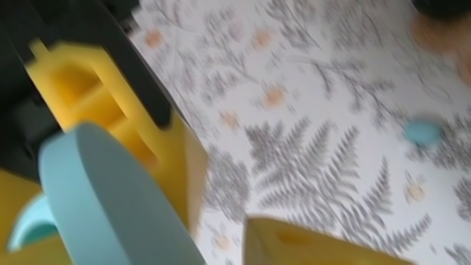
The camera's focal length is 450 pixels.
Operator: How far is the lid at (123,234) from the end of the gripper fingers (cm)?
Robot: 3.3
